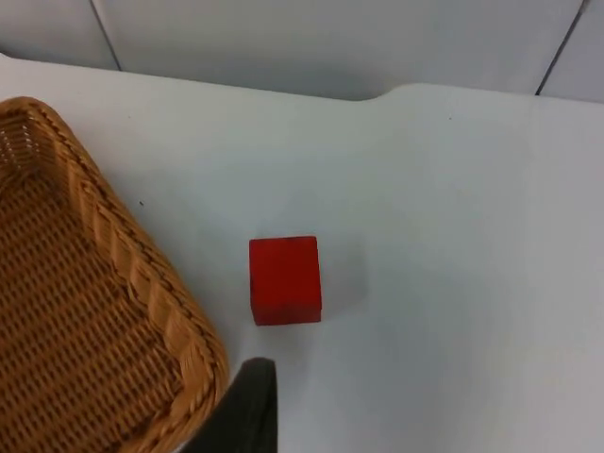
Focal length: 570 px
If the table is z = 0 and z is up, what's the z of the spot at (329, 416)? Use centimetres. roughly 0.0 centimeters
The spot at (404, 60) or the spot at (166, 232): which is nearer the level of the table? the spot at (166, 232)
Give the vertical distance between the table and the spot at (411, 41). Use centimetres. roughly 4.5 centimeters
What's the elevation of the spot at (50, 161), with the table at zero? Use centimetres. roughly 3.1 centimeters
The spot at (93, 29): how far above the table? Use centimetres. roughly 1.7 centimeters
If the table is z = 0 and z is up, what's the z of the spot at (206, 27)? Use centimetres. roughly 3.5 centimeters
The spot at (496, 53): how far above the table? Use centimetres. roughly 4.3 centimeters
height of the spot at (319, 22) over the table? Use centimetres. roughly 5.4 centimeters
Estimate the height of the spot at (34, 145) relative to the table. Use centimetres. roughly 3.5 centimeters
